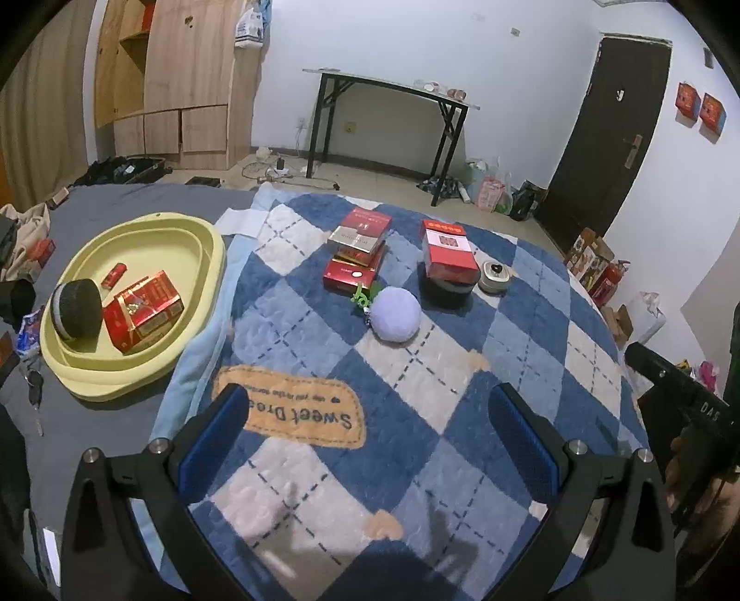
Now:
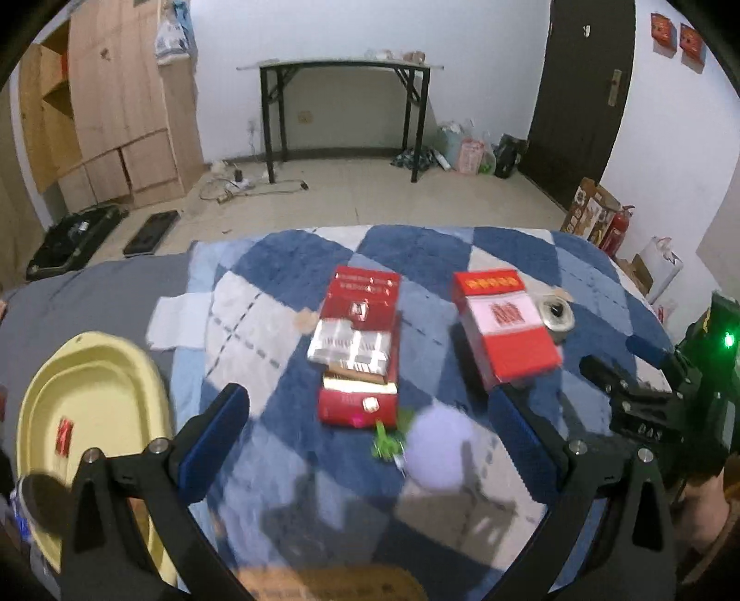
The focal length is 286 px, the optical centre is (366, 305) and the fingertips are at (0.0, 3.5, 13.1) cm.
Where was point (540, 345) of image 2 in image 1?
[464, 258]
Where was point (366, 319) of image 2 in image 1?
[366, 230]
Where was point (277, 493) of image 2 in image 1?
[280, 319]
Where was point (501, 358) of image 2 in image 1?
[437, 256]
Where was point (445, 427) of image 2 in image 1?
[400, 297]
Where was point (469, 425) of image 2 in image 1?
[417, 304]
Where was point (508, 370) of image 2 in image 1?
[439, 261]
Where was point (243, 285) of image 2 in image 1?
[291, 212]
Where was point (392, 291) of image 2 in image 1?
[384, 223]
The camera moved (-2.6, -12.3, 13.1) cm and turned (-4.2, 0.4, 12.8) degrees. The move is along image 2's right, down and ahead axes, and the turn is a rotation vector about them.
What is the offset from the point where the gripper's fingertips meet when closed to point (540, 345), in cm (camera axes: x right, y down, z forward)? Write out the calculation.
In image 1: (464, 258)
Lens distortion: too large to triangulate
Estimated depth: about 16.5 cm
Right of the camera: about 11.6 cm
Down from the camera: about 2.7 cm
From the fingertips = (right, down, depth) - fingertips = (11.6, 2.7, 16.5) - (0.0, 3.5, 13.1) = (11.6, -0.8, 3.4) cm
Between the fingers? no
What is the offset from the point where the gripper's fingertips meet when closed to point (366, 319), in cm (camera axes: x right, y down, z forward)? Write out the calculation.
In image 1: (366, 230)
Lens distortion: small
Without the rotation = (366, 230) rotated by (4.2, -0.4, -12.8) degrees = (345, 209)
Parallax in y = 209 - 319 = -110 px
Pixels from centre = 209 - 305 = -96 px
Depth = (focal length * move down - pixels from centre * move ahead) / parallax = (286 * (-12.3) - (-96) * 13.1) / (-110) = (-3517.8 - (-1257.6)) / (-110) = -2260.2 / (-110) = 20.5 cm
Right of the camera = (x - centre x) * depth / focal length = (366 - 366) * 20.5 / 286 = 0.0 cm
Down from the camera = (y - centre y) * depth / focal length = (319 - 305) * 20.5 / 286 = 1.0 cm
From the fingertips = (right, down, depth) - fingertips = (0.0, 1.0, 20.5) - (0.0, 3.5, 13.1) = (0.0, -2.5, 7.4) cm
Between the fingers? no
